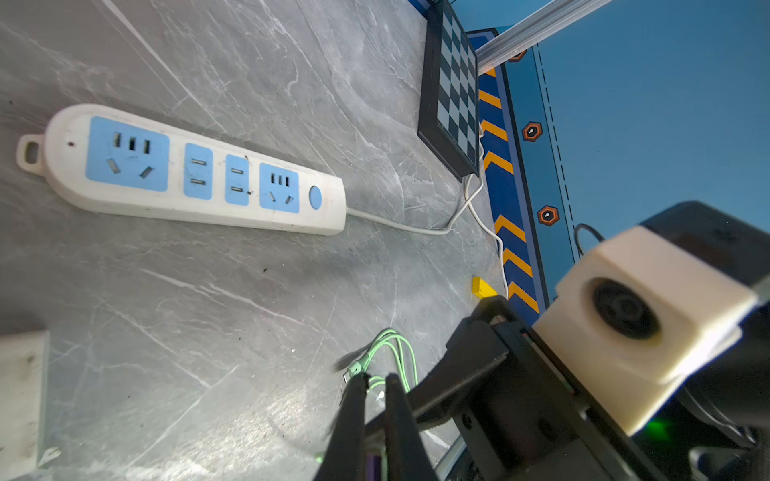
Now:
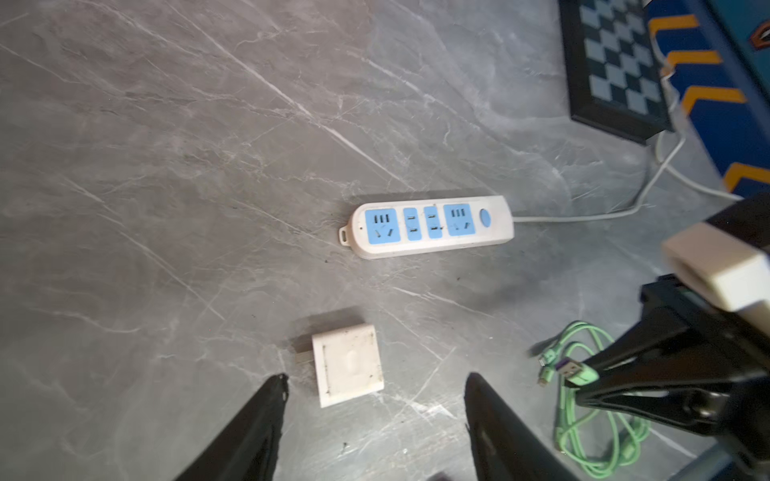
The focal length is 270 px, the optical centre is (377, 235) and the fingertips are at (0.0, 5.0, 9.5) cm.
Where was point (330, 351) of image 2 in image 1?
out of view
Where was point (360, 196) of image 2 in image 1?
[106, 98]
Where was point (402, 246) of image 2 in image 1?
[168, 202]
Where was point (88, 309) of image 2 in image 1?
out of view
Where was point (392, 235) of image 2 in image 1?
[149, 177]
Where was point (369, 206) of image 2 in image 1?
[108, 112]
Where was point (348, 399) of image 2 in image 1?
out of view
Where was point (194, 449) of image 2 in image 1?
out of view
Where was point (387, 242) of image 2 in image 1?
[134, 186]
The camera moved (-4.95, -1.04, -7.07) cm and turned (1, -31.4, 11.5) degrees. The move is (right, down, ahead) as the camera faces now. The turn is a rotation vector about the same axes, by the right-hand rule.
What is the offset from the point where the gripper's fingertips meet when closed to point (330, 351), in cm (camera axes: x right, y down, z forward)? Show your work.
Match in image 1: out of view, so can't triangulate
Depth ≈ 23.1 cm
Right of the camera ≈ -4.0 cm
Down from the camera ≈ 9.2 cm
Offset = (right, down, depth) - fingertips = (-4.0, 9.2, 23.1) - (0.0, 5.0, 9.5) = (-4.0, 4.2, 13.6) cm
Between the fingers? no
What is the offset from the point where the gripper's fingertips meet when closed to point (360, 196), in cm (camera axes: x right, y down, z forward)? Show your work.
Match in image 1: (106, 98)
Lens distortion: small
Without the rotation = (106, 98) rotated by (-1, 31.4, -11.5) degrees = (298, 170)
Disparity in x = 298 - 360 = -62 px
Pixels from centre = 298 - 377 = -79 px
Depth = (focal length × move right - pixels from centre × move ahead) / disparity = (270 × (-4.95) - (-79) × (-7.07)) / (-62) = (-1336.5 - 558.53) / (-62) = -1895.03 / (-62) = 30.6 cm
Right of the camera ≈ -1.9 cm
Down from the camera ≈ -4.2 cm
Offset = (right, down, depth) - fingertips = (-1.9, -4.2, 30.6) - (0.0, 5.0, 9.5) = (-1.9, -9.2, 21.1) cm
Between the fingers? no
